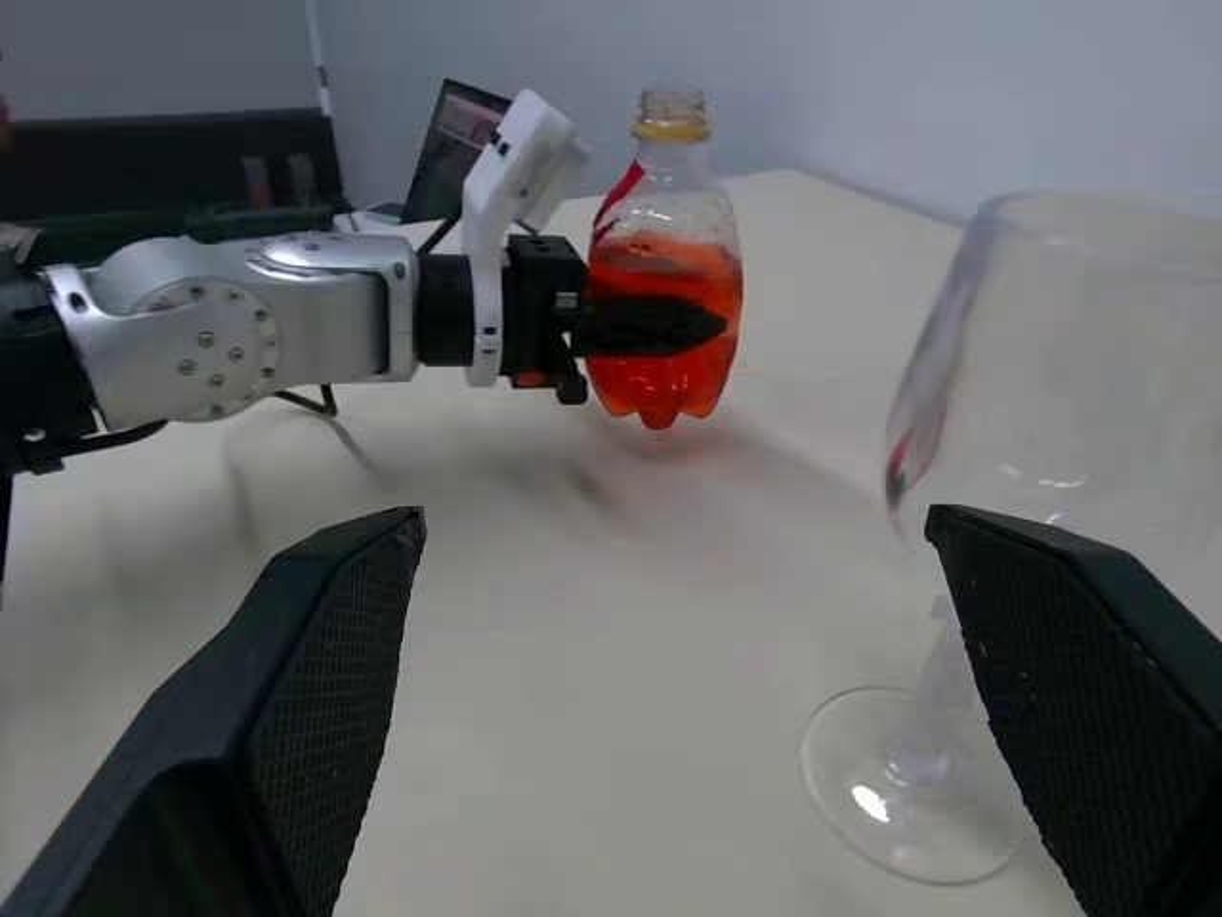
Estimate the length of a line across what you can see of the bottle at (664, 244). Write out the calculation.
True size ~ 15.4 cm
Edge pixels: (664, 88), (664, 426)
Size in pixels = 426 - 88 = 338 px
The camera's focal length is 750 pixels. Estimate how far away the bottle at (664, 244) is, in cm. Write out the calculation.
Distance = focal length * true size / size in pixels = 750 * 15.4 / 338 = 34.2 cm
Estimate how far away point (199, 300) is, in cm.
26.5
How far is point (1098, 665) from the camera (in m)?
0.07
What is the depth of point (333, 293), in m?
0.29
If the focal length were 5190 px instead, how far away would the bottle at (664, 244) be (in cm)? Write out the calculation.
Distance = focal length * true size / size in pixels = 5190 * 15.4 / 338 = 236.5 cm
